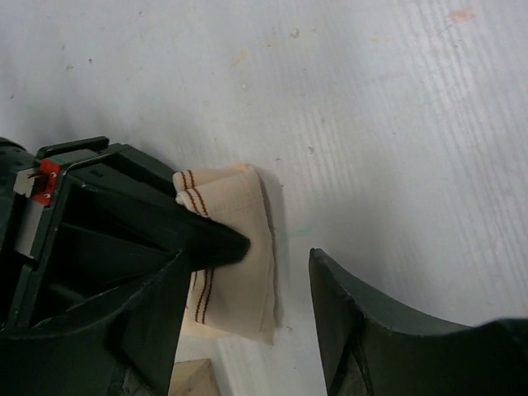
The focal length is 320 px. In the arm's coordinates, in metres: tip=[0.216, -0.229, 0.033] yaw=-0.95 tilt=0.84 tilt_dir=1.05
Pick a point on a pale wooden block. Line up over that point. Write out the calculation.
Pale wooden block: at (193, 379)
Where the gripper would land: (269, 244)
Offset right in the image ≈ -0.039 m
Offset up in the image ≈ -0.077 m
Image right, in the arm's axes = (cos(yaw), sin(yaw)) = (cos(-0.95), sin(-0.95)) = (0.582, -0.813)
Image up, in the arm's axes = (-sin(yaw), cos(yaw)) = (0.813, 0.582)
Move = offset right × image right + offset up × image up = -0.039 × (0.582, -0.813) + (-0.077) × (0.813, 0.582) = (-0.085, -0.013) m
Target = tip + move = (0.216, -0.229) + (-0.085, -0.013) = (0.131, -0.242) m
Length of the move = √((-0.085)² + (-0.013)²) = 0.086 m
Lined up before the move (within 0.02 m)? 0.086 ≥ 0.02, so no
